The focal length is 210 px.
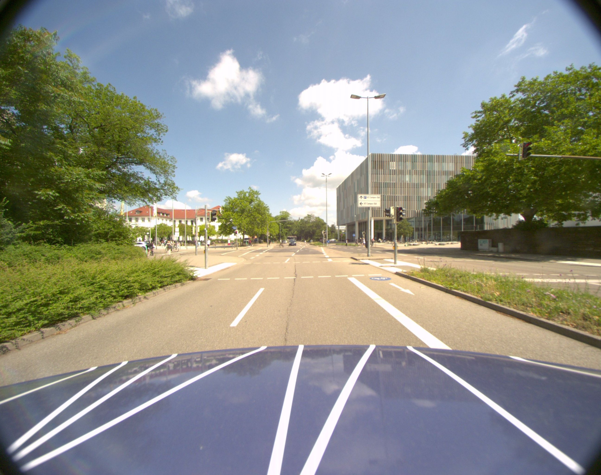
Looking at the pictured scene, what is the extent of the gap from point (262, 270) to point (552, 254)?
2401 cm

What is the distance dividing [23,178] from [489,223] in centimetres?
7670

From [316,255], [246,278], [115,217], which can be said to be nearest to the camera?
[246,278]

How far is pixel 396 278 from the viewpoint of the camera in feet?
27.1

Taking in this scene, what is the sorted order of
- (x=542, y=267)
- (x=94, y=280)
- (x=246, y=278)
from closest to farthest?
(x=94, y=280)
(x=246, y=278)
(x=542, y=267)

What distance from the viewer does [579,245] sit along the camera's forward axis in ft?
53.0

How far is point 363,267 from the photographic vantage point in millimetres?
11815

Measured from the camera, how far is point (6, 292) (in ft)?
11.0

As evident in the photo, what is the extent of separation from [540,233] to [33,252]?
3350 centimetres

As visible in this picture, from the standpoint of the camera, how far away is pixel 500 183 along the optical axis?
1699 cm

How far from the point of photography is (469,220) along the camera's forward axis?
5596 centimetres

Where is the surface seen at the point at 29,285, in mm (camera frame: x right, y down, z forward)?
(-4987, 832, 3860)

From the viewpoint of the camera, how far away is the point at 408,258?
16.8 m

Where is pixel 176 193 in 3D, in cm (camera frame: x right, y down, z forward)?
(-1422, -522, 2399)

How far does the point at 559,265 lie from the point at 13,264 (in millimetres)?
27039

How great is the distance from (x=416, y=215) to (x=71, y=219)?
73.8 meters

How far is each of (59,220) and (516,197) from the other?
1190 inches

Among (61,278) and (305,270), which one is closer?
(61,278)

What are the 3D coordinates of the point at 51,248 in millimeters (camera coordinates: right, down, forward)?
(-11436, 416, 9648)

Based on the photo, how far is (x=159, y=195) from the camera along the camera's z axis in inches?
978

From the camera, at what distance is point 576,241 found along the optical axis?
53.5 feet

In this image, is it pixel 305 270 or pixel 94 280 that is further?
pixel 305 270

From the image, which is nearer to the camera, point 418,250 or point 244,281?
point 244,281
